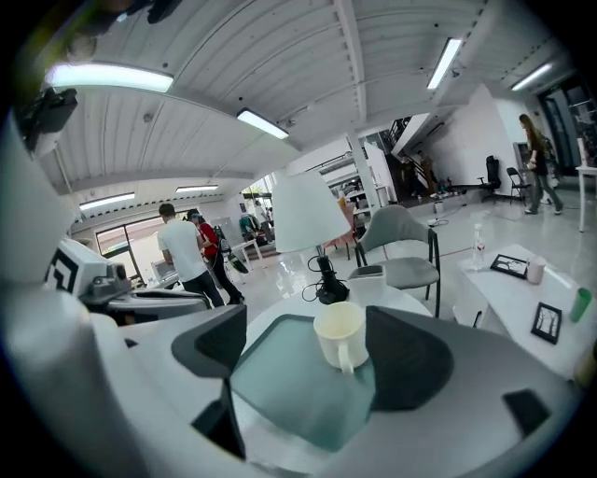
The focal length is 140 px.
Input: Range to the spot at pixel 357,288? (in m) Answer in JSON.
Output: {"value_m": 0.313}
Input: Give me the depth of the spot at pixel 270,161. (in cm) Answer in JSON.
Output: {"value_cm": 378.4}
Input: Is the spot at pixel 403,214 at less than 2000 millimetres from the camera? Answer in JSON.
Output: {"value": true}
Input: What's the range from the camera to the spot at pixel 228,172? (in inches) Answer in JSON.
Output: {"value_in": 135.7}
